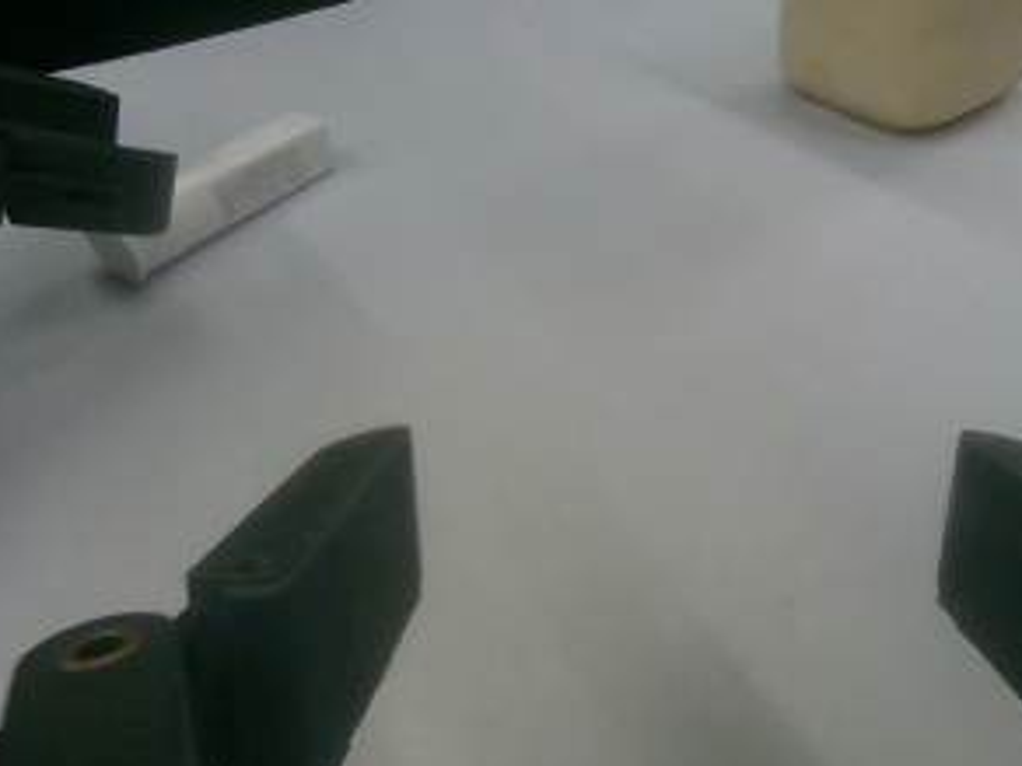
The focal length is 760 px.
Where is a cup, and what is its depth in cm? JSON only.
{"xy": [911, 54], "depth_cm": 26.3}
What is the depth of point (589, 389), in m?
0.204
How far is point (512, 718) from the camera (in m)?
0.143
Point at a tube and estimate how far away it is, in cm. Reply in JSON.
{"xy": [229, 183], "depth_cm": 26.3}
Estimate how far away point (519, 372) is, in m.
0.210
